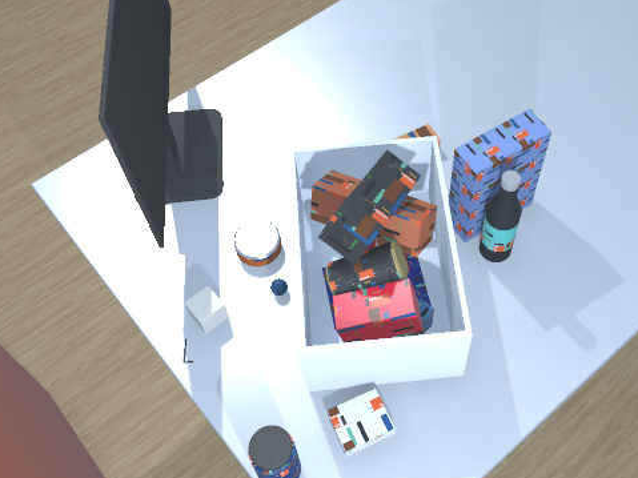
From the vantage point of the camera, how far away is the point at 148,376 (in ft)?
7.327

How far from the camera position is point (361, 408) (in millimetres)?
1326

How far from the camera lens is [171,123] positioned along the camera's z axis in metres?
1.674

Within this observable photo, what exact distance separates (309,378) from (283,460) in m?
0.166

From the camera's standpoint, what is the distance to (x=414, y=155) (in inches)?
56.98

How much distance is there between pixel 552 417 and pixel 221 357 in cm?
105.2

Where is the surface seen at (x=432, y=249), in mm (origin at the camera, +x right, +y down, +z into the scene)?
(209, 20, 1493)

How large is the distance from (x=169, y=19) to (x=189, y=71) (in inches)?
45.01

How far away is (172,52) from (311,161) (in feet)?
5.061

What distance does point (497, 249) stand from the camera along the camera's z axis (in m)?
1.432

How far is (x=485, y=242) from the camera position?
4.716ft

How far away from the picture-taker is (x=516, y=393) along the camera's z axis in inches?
53.11

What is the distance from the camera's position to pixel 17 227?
2501 mm

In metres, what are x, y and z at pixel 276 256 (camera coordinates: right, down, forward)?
(-0.077, 0.031, 1.500)

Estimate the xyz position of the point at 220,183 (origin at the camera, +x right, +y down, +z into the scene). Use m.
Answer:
(-0.190, -0.109, 1.591)

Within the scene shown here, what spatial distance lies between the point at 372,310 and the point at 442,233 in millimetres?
207

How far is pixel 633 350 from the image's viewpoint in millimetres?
2163

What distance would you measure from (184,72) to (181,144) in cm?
120.0
